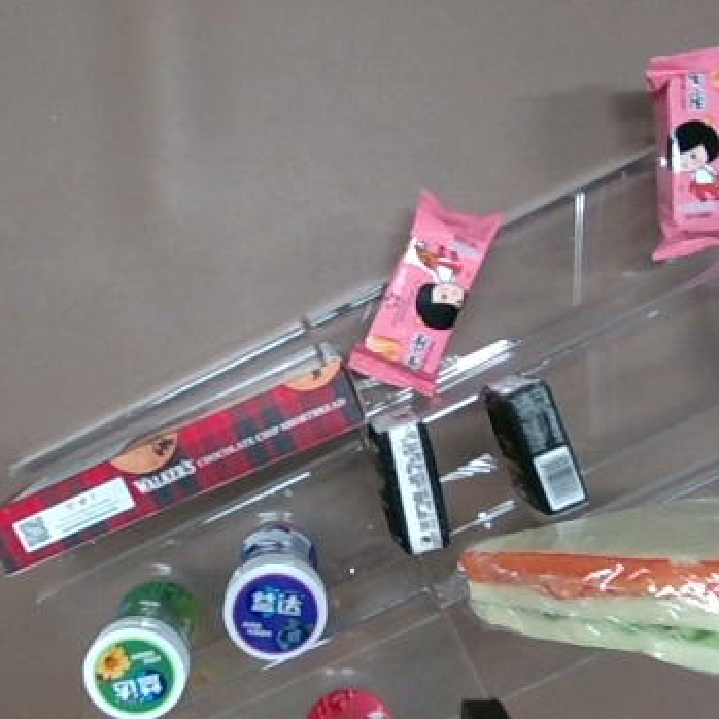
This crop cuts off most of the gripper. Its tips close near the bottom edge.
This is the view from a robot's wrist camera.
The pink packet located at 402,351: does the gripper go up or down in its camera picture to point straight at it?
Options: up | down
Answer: up
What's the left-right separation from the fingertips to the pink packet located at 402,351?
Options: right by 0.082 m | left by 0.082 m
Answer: right by 0.082 m
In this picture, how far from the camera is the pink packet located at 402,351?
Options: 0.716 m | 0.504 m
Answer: 0.504 m
